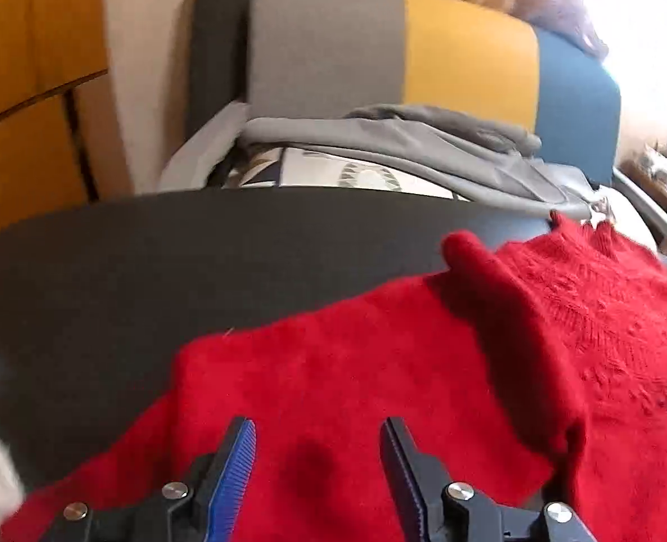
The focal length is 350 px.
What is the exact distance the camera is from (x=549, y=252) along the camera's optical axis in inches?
11.44

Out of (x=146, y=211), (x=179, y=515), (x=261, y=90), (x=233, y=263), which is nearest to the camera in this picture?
(x=179, y=515)

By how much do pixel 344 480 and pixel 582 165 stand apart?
44.71 inches

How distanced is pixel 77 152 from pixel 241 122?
0.482 m

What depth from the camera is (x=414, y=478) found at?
79 mm

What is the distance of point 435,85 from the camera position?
76.4 centimetres

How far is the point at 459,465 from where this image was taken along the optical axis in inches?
5.54

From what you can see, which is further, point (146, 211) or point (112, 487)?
point (146, 211)

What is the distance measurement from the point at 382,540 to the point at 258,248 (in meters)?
0.234

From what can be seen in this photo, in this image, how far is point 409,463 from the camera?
0.084m

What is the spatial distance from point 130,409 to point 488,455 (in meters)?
0.198

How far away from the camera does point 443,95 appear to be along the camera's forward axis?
2.542ft

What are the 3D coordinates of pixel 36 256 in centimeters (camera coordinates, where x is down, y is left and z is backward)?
(-3.4, 32.1, -27.6)

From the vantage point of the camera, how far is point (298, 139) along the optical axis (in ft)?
2.230

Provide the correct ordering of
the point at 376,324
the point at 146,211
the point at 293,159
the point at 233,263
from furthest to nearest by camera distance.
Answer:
the point at 293,159 > the point at 146,211 > the point at 233,263 > the point at 376,324

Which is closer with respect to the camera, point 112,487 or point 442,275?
point 112,487

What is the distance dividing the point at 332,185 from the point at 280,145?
183 mm

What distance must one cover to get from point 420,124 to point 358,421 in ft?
2.343

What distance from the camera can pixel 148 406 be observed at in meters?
0.163

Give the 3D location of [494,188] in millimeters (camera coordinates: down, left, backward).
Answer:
(-181, -329, -649)

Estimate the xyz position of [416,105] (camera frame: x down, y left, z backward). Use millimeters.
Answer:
(-415, -203, -770)

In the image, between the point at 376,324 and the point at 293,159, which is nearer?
the point at 376,324

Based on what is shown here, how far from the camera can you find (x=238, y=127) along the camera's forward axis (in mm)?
700
